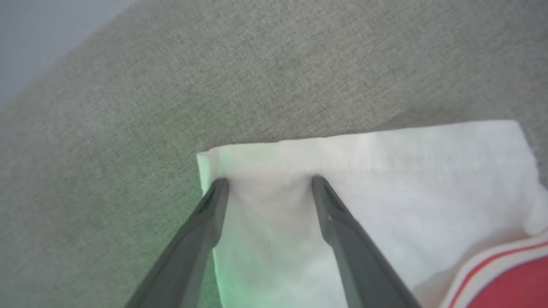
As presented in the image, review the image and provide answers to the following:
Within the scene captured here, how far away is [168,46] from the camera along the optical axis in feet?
0.391

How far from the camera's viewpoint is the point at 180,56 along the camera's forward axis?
118mm

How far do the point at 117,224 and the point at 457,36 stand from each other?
0.220m

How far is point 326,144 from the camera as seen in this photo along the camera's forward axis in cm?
10.7

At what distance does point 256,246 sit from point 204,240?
44 millimetres

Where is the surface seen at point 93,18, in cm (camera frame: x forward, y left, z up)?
(12.4, 11.0, 8.1)

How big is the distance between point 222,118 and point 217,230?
59mm

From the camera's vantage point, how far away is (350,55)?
112 millimetres

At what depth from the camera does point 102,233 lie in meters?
0.122

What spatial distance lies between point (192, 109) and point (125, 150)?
47mm

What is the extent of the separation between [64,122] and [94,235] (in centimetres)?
7.1

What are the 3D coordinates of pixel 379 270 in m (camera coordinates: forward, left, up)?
(0.058, -0.030, -0.034)

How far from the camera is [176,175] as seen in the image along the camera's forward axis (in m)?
0.118

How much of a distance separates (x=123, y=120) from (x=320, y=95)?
0.113 m

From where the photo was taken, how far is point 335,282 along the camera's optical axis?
0.340 feet

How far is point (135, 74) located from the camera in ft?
0.394

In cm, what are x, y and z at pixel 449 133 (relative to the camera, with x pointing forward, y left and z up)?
(10.4, -8.9, 0.7)

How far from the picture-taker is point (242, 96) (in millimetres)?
116
